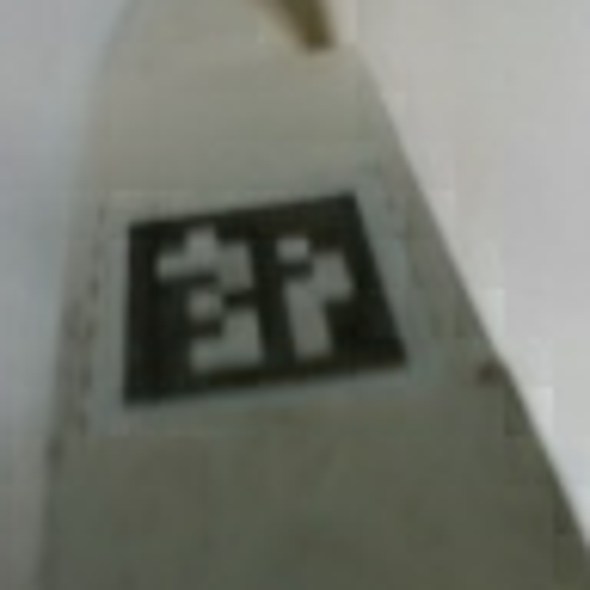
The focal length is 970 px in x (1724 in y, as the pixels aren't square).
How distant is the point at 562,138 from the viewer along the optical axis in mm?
116

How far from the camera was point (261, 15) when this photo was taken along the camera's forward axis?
126 mm

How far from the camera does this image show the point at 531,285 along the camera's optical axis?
119 millimetres

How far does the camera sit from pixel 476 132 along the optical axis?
114 millimetres

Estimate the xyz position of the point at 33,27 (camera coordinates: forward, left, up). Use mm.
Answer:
(129, 35, 20)

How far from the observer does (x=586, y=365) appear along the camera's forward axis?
0.401 ft

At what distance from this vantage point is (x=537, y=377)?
0.122m

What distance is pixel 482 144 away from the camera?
11.4 cm

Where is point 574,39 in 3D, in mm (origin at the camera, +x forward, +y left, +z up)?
(113, -31, 16)

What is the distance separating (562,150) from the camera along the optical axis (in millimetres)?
116

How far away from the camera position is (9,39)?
12.9cm

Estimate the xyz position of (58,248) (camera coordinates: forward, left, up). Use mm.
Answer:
(136, 34, 4)
